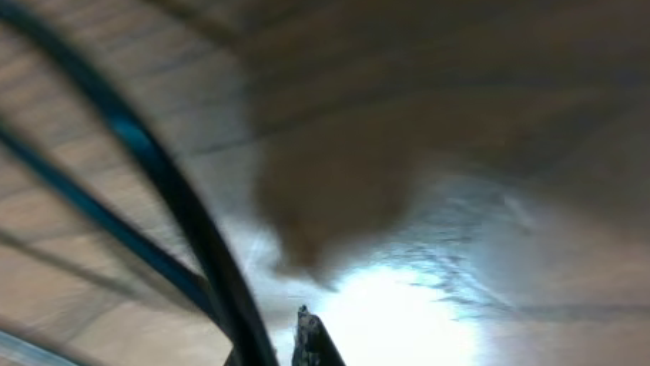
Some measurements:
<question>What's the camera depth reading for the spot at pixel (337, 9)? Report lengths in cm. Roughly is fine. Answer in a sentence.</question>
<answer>From the look of it, the spot at pixel (337, 9) is 9 cm from the camera.</answer>
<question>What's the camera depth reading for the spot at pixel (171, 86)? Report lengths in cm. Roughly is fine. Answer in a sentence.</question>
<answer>From the look of it, the spot at pixel (171, 86) is 10 cm from the camera.</answer>
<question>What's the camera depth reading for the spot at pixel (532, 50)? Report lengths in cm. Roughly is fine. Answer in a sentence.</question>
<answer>From the look of it, the spot at pixel (532, 50) is 9 cm from the camera.</answer>
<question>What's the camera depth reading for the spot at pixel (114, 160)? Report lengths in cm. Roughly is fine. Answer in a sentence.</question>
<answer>From the look of it, the spot at pixel (114, 160) is 10 cm from the camera.</answer>
